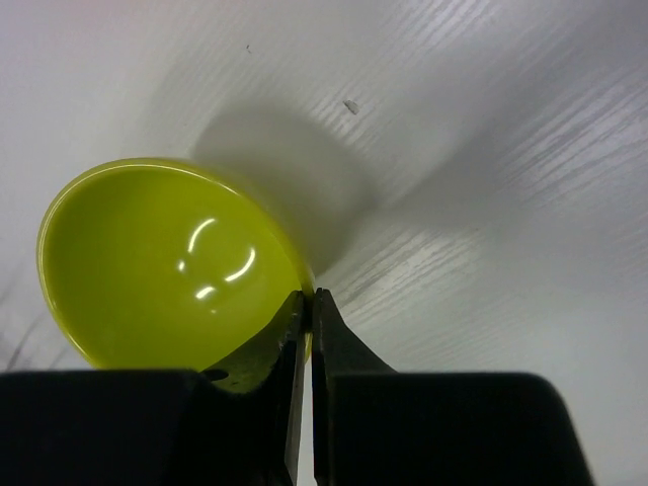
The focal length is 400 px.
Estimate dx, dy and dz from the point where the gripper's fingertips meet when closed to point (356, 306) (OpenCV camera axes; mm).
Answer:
(21, 11, 54)

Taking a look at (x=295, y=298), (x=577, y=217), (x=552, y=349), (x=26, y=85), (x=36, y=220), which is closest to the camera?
(x=295, y=298)

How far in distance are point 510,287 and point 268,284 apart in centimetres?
11.0

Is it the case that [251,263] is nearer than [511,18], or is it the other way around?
[511,18]

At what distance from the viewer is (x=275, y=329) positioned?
102 millimetres

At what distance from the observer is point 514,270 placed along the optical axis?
0.566 feet

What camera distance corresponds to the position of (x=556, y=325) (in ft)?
0.581

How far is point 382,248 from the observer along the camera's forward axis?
18.6cm

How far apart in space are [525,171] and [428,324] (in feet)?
0.273

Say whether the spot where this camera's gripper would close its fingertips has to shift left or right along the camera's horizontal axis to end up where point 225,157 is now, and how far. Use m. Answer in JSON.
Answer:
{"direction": "left", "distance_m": 0.043}

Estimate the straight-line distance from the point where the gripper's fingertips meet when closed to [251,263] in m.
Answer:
0.055

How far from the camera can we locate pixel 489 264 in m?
0.175

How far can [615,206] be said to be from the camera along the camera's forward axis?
0.496 ft

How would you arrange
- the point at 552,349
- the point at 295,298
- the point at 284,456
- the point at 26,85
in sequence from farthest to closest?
the point at 26,85
the point at 552,349
the point at 295,298
the point at 284,456

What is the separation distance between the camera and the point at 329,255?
0.196 meters

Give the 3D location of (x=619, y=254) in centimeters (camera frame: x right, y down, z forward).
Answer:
(11.7, 0.3, 15.8)

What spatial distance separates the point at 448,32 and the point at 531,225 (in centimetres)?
8.2

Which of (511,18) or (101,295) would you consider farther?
(101,295)

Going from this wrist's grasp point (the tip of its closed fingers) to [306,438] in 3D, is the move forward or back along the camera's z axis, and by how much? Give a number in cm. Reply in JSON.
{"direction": "back", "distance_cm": 9.6}

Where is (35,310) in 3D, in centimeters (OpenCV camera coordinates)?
(-20.8, 4.6, 28.4)

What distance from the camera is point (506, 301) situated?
17.9cm

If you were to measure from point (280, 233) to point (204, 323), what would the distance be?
8.6 cm

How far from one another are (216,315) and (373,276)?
0.079 metres

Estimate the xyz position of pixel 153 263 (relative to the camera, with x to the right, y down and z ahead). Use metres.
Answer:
(-0.082, 0.008, 0.189)

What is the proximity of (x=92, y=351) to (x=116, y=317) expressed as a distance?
0.017 m

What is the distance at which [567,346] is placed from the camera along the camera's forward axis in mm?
179

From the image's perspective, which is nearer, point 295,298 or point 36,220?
point 295,298
